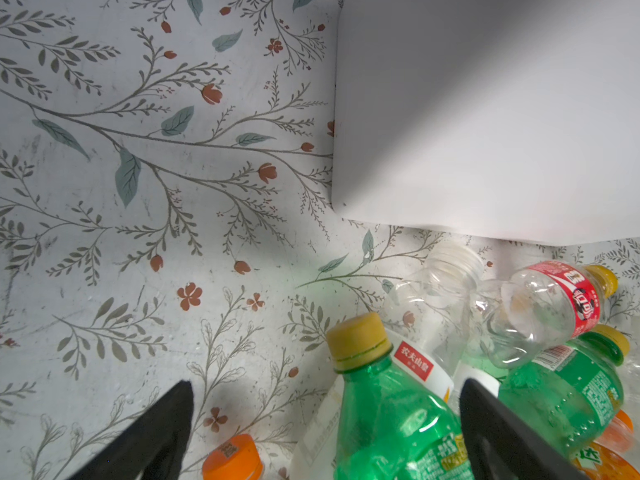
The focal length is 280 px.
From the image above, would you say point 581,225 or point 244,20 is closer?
point 581,225

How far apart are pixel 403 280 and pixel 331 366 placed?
0.09m

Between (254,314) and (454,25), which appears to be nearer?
(454,25)

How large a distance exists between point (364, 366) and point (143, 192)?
7.30 inches

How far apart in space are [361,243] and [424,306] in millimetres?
77

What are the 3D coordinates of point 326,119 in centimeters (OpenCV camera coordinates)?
(0.6, -10.2, 25.1)

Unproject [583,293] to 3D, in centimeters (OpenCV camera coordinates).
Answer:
(20.6, 3.9, 21.3)

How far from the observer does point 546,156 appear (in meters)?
0.11

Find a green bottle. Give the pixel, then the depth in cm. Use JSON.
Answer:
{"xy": [392, 418], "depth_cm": 12.8}

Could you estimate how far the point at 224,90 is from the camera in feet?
0.76

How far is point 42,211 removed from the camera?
0.18 metres

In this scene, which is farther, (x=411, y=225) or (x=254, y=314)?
(x=411, y=225)

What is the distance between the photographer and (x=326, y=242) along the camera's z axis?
0.759 ft

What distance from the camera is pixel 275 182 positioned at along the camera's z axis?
0.23 metres

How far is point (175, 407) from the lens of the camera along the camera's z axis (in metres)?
0.09

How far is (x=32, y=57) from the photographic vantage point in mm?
198

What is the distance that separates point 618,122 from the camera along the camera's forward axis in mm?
91

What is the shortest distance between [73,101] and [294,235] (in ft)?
0.59
